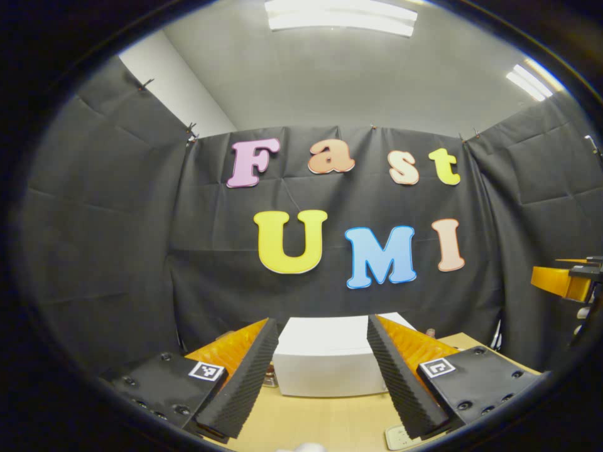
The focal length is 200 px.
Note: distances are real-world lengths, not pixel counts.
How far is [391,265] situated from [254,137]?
1154 millimetres

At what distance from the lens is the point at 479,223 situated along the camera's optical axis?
84.7 cm

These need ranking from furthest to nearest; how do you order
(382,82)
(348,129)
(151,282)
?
1. (382,82)
2. (348,129)
3. (151,282)

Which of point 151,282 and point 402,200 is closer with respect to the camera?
point 151,282

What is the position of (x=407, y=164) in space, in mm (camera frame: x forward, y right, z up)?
(1015, 615, 417)

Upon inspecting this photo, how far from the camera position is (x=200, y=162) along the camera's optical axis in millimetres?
1068

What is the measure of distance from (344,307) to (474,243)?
2.787 feet

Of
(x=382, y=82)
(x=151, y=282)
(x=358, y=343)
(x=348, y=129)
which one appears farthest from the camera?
(x=382, y=82)

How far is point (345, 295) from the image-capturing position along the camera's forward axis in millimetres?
849

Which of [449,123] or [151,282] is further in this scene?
[449,123]

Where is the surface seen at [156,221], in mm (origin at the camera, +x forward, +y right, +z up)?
(818, -730, 27)

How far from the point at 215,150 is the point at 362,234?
40.69 inches

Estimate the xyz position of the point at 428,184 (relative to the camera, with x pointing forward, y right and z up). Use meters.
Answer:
(0.973, 0.725, 0.277)

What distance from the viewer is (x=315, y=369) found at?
1.345 feet

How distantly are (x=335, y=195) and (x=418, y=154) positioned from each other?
659 millimetres

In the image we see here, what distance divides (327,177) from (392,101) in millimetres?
1883

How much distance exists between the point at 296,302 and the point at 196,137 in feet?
4.453

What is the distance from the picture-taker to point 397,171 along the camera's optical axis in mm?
1005

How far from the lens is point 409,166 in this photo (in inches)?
39.86

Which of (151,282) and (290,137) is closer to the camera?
(151,282)

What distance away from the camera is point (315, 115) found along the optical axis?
228.5 centimetres

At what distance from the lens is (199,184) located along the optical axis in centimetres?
102.7

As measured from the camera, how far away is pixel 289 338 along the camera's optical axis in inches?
20.95
